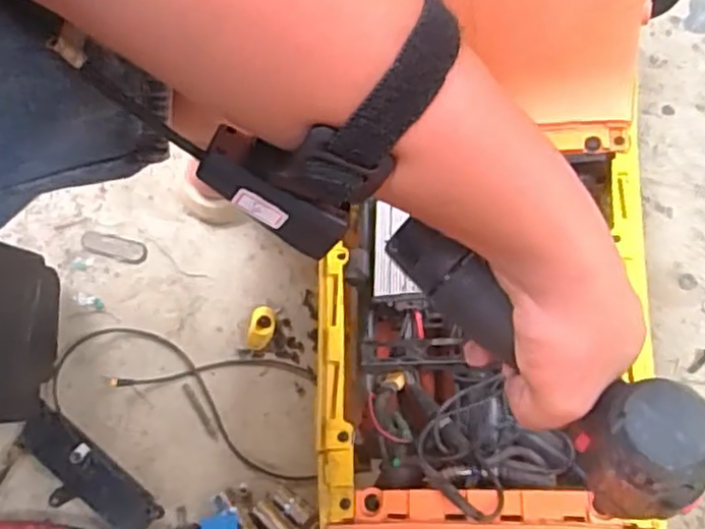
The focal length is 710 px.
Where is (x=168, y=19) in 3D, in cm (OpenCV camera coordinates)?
(-5.8, -7.7, 22.3)

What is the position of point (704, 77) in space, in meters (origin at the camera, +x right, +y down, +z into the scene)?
(0.393, -0.208, 0.800)

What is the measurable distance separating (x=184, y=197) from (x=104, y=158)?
36.5 centimetres

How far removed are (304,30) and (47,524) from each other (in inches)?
24.83

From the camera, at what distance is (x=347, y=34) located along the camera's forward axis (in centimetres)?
23.2

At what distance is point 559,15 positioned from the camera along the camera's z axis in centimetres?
55.8

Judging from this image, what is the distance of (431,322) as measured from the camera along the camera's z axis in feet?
2.10

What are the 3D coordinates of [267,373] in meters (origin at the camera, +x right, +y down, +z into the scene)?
(-0.088, 0.113, 0.732)

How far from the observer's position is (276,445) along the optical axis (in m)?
0.72

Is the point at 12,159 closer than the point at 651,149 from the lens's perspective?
Yes

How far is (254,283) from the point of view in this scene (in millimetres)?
753

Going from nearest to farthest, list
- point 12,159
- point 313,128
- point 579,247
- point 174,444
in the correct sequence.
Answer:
point 313,128, point 579,247, point 12,159, point 174,444

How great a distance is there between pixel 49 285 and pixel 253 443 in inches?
10.15

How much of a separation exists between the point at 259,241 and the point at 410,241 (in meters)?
0.42

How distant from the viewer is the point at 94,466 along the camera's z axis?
68.5 cm

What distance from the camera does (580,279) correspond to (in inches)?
11.74

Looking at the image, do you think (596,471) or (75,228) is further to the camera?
(75,228)

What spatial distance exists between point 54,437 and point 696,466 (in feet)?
1.92

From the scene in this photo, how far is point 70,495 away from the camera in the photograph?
2.204ft

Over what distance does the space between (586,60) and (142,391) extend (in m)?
0.52

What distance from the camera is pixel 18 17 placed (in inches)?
11.29

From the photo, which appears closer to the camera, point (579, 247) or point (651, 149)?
point (579, 247)

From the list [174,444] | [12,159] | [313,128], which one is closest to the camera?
[313,128]
